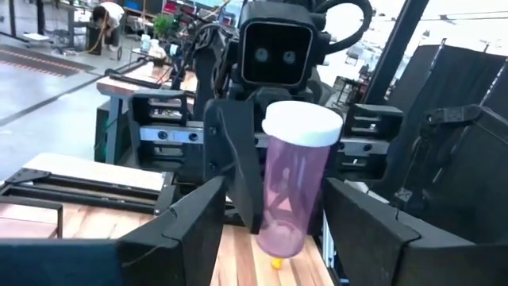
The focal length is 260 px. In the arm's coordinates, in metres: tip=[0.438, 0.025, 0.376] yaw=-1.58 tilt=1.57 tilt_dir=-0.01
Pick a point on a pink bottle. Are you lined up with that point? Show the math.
Pink bottle: pixel (302, 125)
Going straight down, the gripper lands at: (279, 190)
Offset right in the image ≈ 0.001 m
Offset up in the image ≈ 0.001 m
Image right, in the arm's axes = (cos(yaw), sin(yaw)) = (cos(-1.58), sin(-1.58)) = (-0.009, -1.000)
Image up, in the arm's axes = (-sin(yaw), cos(yaw)) = (1.000, -0.009)
Move = offset right × image right + offset up × image up = 0.001 × (-0.009, -1.000) + 0.001 × (1.000, -0.009) = (0.001, -0.001) m
New position = tip + move = (0.438, 0.025) + (0.001, -0.001) = (0.439, 0.024) m
Length of the move = √(0.001² + (-0.001)²) = 0.001 m
Lined up (within 0.02 m)? 0.001 < 0.02, so yes
